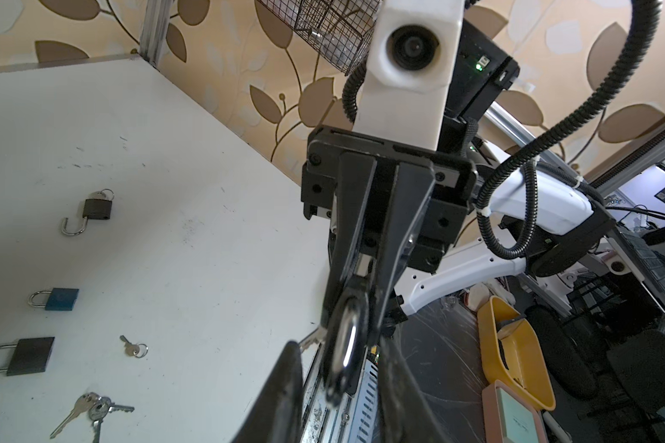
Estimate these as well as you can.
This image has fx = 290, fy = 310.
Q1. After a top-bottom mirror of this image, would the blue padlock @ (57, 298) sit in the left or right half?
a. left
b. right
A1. a

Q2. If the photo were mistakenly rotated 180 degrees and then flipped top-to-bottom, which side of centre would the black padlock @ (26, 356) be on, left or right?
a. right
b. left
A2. a

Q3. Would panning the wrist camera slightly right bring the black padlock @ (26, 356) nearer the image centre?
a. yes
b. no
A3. b

